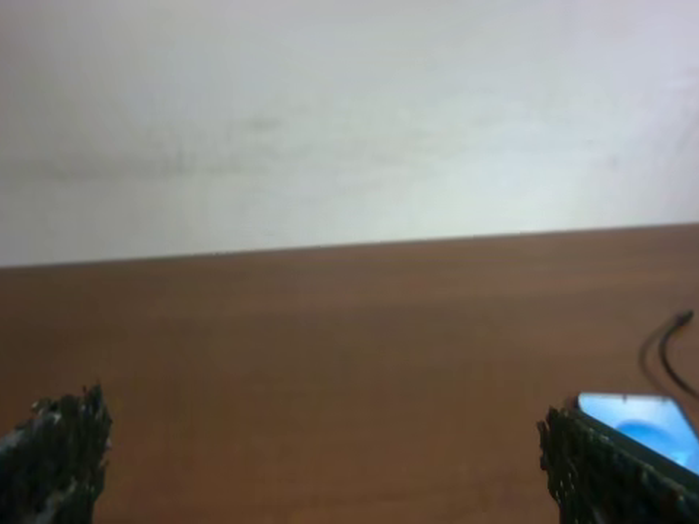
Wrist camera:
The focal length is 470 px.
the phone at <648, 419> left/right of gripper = right
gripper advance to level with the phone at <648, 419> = 19.9 centimeters
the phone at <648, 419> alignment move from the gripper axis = 24.1 centimeters to the right, 19.3 centimeters down
